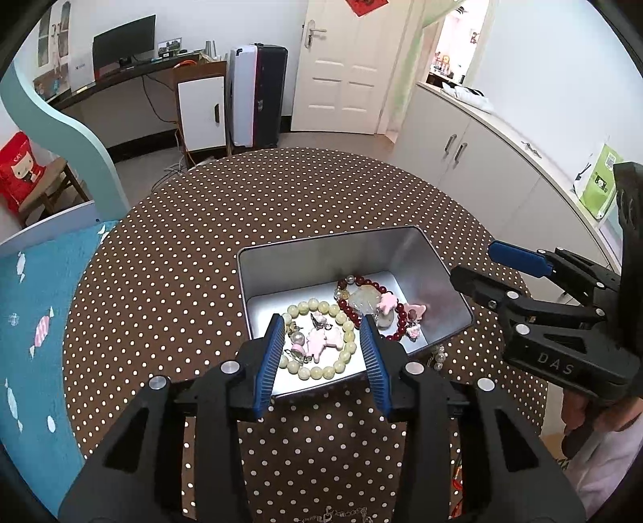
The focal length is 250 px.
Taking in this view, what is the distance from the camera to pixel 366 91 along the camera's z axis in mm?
1766

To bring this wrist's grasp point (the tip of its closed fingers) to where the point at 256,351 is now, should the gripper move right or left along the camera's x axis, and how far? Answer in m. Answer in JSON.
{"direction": "left", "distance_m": 0.025}

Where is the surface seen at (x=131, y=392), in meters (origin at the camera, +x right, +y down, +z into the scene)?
(-0.152, 0.105, 0.130)

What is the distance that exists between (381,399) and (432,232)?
0.270 meters

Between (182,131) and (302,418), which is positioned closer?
(302,418)

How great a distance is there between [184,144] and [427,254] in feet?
5.049

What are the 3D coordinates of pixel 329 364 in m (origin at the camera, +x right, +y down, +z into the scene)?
(0.005, 0.079, 0.176)

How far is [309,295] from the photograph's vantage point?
21.1cm

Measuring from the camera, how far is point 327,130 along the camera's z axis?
2.014 metres

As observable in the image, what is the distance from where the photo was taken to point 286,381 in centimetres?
16.3

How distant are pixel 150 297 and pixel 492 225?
40.66 inches

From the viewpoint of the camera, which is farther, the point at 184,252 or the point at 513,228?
the point at 513,228

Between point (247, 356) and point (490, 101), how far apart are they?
164.8cm

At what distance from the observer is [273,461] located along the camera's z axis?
0.127 m

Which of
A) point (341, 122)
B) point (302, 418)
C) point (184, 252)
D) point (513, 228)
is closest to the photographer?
point (302, 418)

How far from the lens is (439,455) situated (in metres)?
0.039

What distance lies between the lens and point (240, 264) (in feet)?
0.515

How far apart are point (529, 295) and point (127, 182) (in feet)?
6.786

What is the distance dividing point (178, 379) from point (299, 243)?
0.458 feet

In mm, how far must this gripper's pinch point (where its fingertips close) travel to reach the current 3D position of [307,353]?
56

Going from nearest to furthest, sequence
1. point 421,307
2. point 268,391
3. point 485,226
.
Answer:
point 268,391, point 421,307, point 485,226

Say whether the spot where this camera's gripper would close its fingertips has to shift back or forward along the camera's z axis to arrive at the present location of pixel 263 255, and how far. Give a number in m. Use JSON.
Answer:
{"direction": "forward", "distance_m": 0.030}

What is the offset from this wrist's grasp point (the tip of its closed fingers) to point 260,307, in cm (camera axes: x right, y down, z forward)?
(-5.1, 0.4, 6.5)

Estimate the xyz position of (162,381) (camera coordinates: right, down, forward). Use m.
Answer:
(-0.054, 0.041, 0.063)

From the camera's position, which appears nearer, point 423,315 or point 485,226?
point 423,315

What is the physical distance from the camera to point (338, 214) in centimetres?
28.4

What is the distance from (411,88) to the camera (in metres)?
1.795
